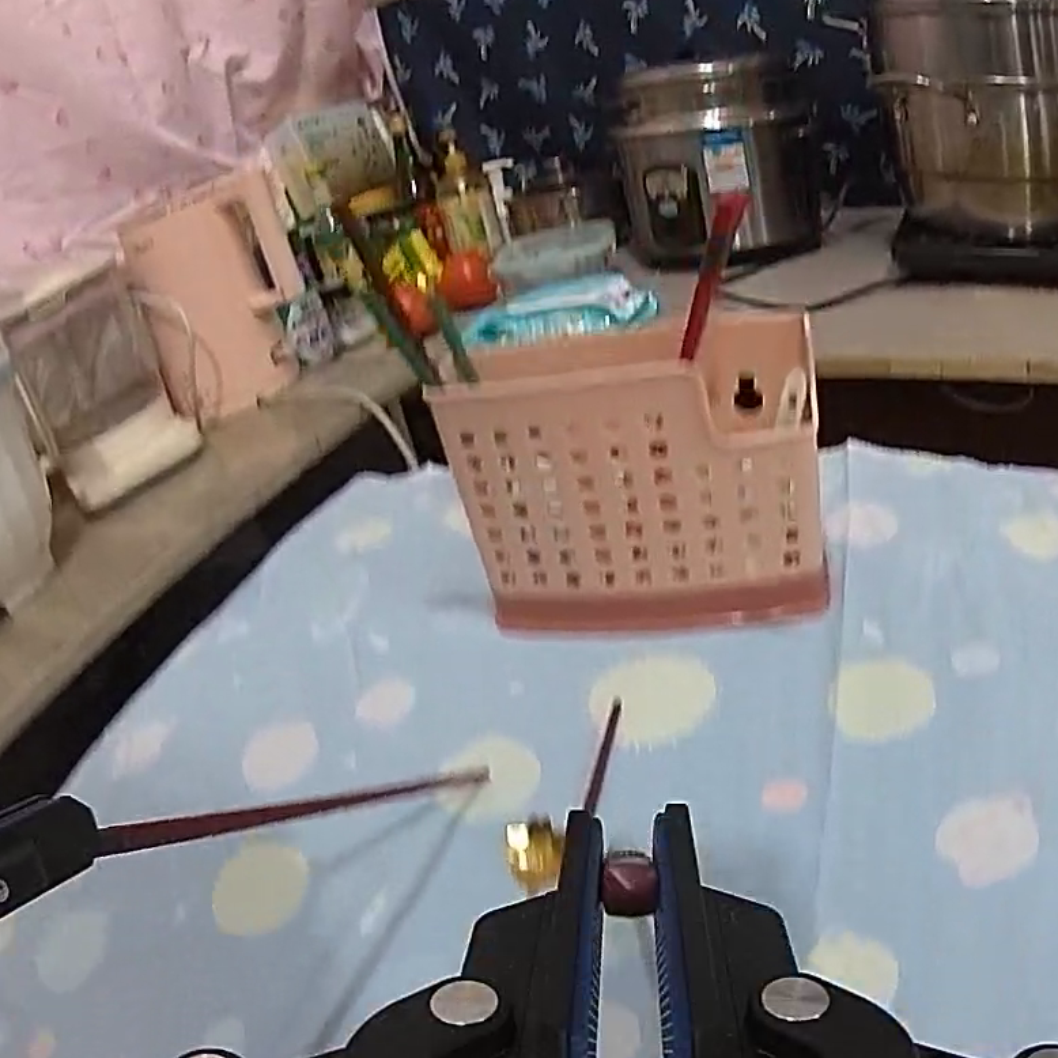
If the robot picked up the steel steamer pot seen at (992, 44), it would carry it to the pink perforated plastic utensil basket seen at (637, 486) by moving it to the left in the frame.
The translation of the steel steamer pot seen at (992, 44) that puts it where the red chopstick seen at (690, 339) is, in camera coordinates, is 314 mm left, 413 mm down and 203 mm back.
the steel steamer pot seen at (992, 44) is the destination; in depth from the camera, the pink perforated plastic utensil basket seen at (637, 486) goes farther
